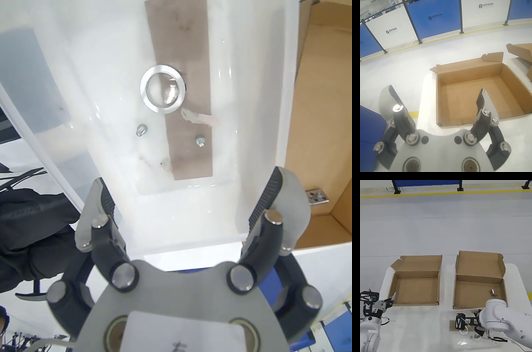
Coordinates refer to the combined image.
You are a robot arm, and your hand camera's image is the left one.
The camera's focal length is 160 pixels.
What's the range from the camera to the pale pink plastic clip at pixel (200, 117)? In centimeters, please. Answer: 20.1 centimeters
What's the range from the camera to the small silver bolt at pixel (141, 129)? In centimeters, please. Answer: 20.8 centimeters
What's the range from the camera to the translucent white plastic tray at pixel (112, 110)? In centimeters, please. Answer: 19.4 centimeters
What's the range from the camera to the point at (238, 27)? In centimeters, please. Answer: 14.7 centimeters
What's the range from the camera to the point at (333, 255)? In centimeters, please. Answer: 177.3 centimeters
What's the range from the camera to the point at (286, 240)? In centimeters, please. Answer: 7.7 centimeters
